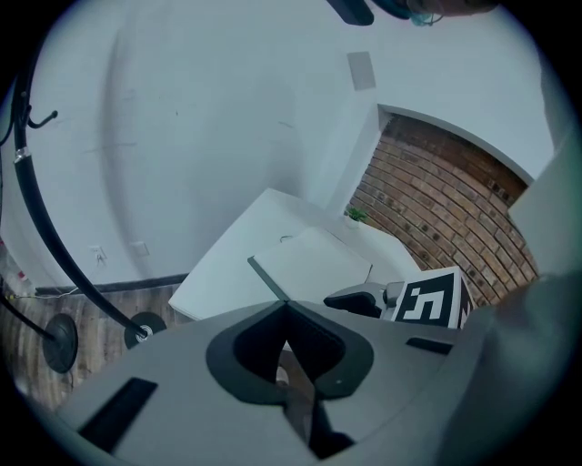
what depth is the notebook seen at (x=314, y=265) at 311 mm.
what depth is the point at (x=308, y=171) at 792 mm.
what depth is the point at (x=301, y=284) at 254 mm.
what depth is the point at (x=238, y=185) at 640 mm.
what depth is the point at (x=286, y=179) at 761 mm.
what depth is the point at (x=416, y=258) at 618 mm.
